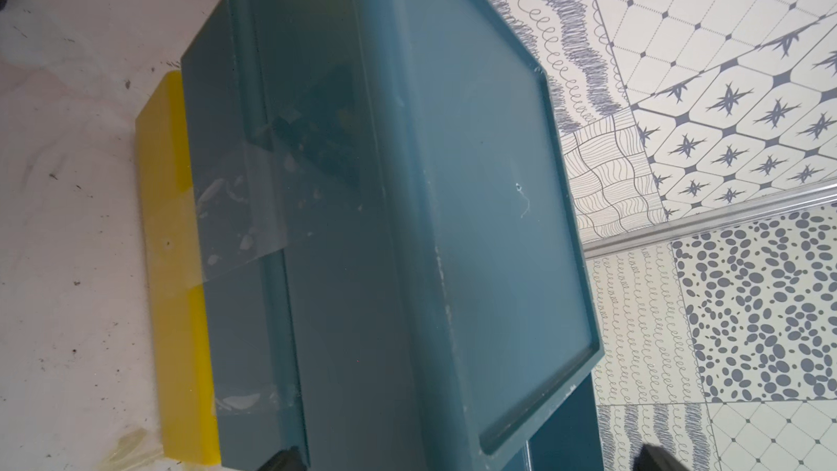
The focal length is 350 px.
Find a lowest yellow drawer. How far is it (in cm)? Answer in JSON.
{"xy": [176, 290], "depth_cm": 19.3}
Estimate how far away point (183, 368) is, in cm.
18.9
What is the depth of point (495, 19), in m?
0.202
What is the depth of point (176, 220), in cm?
19.1
